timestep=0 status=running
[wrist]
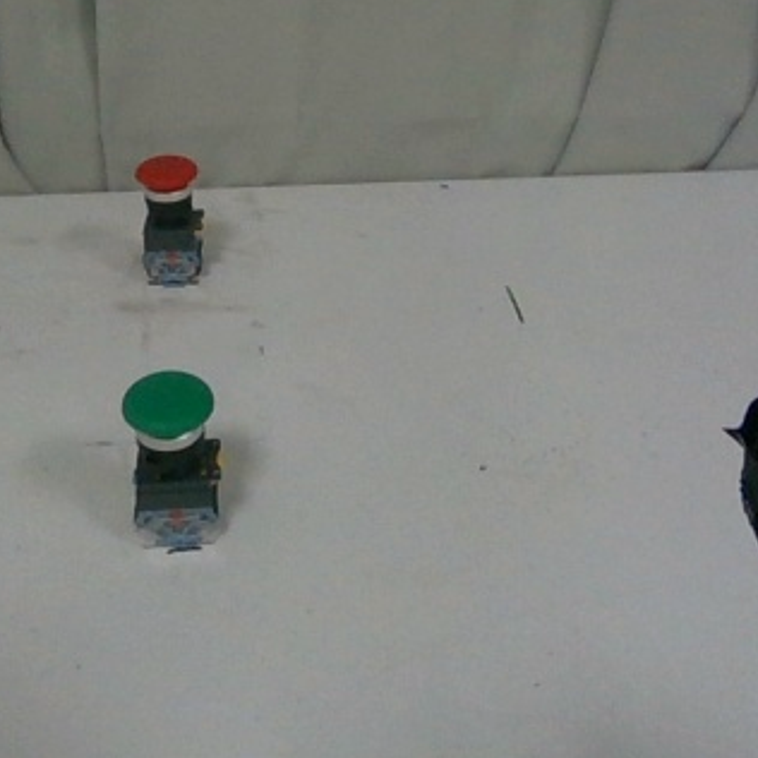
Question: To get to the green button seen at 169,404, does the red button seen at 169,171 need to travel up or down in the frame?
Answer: Down

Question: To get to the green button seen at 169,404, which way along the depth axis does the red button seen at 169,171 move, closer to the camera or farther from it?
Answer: Closer

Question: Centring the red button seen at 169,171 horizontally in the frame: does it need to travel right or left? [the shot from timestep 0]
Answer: Right

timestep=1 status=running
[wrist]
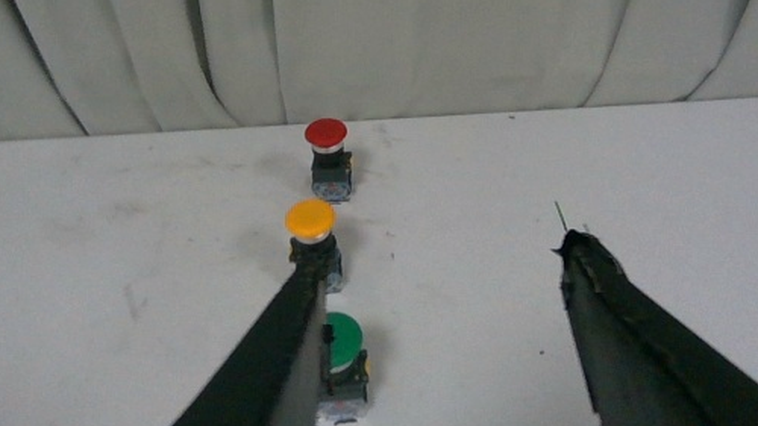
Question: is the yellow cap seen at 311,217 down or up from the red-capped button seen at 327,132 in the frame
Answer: Down

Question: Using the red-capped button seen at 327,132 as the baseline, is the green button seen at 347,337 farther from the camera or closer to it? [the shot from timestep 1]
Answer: Closer

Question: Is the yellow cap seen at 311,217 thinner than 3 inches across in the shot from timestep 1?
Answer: Yes

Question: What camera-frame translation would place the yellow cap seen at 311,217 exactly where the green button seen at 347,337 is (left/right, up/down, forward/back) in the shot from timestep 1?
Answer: Right: 1.2 inches / down: 2.4 inches / back: 3.3 inches

